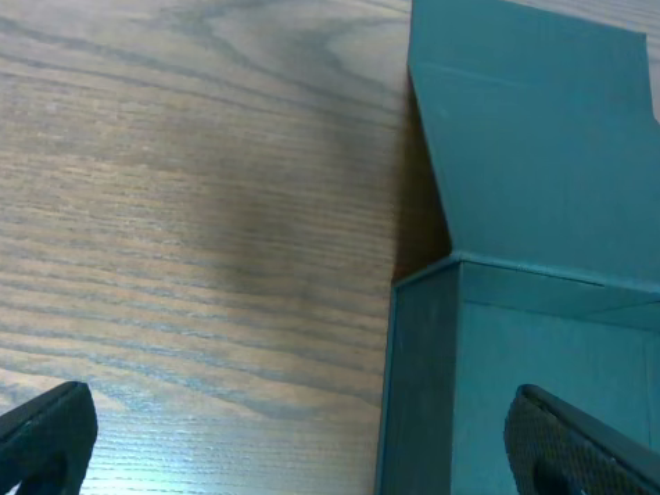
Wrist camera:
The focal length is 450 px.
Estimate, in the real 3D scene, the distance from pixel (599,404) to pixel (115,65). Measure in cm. 37.8
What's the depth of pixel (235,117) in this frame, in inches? 11.4
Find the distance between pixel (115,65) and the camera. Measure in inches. 11.0
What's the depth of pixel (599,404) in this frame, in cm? 29.7
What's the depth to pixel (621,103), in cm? 36.4
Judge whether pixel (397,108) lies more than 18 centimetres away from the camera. Yes
